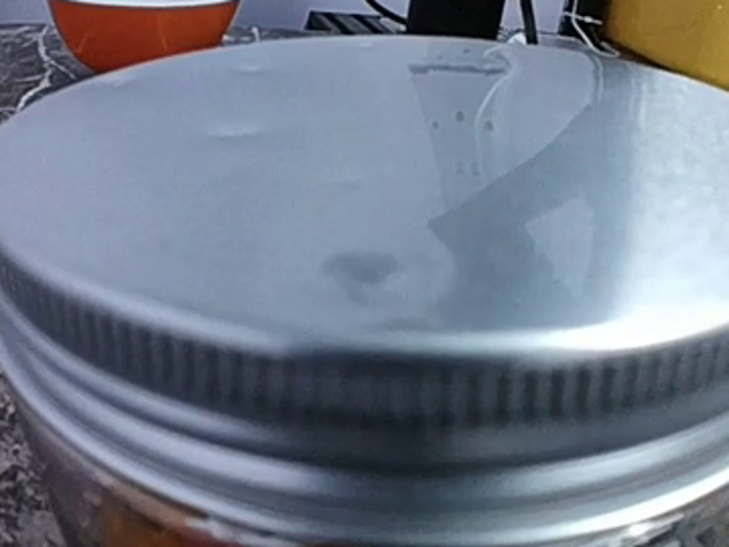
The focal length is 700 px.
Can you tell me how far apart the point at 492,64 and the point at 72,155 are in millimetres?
52

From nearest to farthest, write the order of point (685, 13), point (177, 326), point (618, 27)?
point (177, 326) < point (685, 13) < point (618, 27)

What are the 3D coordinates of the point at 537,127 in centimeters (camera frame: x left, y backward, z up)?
(-1.7, -6.4, 1.4)

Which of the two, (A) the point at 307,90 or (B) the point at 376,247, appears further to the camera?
(A) the point at 307,90

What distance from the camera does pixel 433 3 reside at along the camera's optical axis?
1.360 feet

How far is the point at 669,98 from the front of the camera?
0.243 feet

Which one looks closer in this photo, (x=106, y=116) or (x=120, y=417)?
(x=120, y=417)

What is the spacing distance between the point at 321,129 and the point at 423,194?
0.054 ft

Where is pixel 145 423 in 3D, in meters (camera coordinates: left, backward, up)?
(0.014, -0.042, -0.010)

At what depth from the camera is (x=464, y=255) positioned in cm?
4.4

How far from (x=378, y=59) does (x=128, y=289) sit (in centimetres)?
5.5

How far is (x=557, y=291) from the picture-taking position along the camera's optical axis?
0.132 ft

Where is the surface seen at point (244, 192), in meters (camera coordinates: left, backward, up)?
(0.009, -0.052, 0.006)

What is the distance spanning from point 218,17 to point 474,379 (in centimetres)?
36.3

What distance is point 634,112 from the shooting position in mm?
69

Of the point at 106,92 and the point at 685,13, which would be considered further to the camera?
the point at 685,13

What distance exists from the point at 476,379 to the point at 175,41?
1.164ft

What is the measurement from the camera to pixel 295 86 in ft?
0.25

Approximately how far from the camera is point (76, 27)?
34.0 cm

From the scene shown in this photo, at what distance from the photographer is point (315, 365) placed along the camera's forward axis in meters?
0.04

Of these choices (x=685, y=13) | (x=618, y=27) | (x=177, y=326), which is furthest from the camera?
(x=618, y=27)

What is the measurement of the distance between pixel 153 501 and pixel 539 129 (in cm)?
4.6

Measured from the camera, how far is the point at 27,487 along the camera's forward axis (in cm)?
14.3
